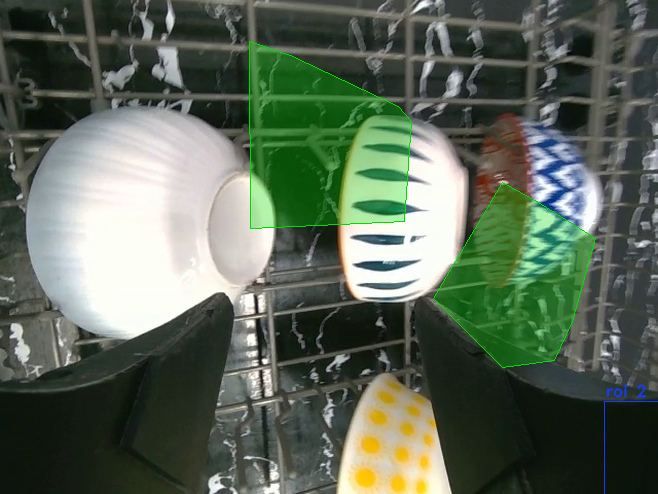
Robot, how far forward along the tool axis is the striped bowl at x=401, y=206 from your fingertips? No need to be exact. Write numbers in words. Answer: six centimetres
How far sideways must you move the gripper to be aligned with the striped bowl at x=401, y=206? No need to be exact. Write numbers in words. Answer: four centimetres to the right
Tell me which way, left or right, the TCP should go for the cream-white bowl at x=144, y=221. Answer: left
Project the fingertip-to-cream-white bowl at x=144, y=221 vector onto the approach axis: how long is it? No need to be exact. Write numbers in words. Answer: three centimetres
